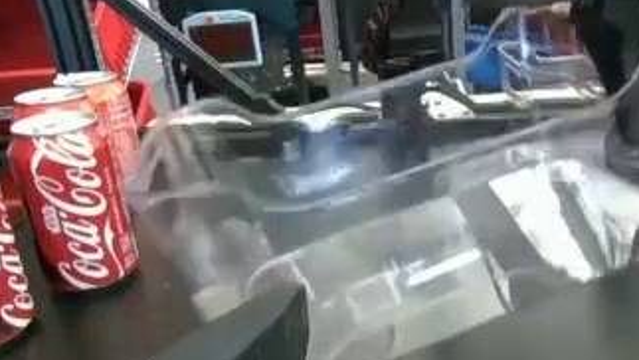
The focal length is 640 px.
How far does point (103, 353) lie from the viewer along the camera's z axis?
0.427 m

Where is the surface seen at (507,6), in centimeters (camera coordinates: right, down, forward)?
(8.5, -7.9, 28.2)

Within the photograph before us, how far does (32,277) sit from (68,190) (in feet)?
0.349

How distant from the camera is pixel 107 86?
1.920 feet

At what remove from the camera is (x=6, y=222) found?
1.457 feet

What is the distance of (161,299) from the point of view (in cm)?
48.0

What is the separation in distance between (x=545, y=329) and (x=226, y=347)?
34.3 centimetres

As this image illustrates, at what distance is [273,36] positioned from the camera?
116.51 inches

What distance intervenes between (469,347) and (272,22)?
8.843ft

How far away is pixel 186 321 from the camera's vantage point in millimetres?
447

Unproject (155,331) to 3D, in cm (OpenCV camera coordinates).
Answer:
(-10.5, 10.0, 44.2)

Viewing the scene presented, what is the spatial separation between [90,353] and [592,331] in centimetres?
31.5

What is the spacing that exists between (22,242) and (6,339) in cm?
17.0

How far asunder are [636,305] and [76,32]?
2.117ft

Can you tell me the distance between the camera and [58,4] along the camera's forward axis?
0.745m

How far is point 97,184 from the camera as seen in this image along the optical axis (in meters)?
0.479

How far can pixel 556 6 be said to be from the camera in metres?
0.300

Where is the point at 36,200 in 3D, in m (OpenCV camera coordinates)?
(-0.190, 0.015, 0.474)
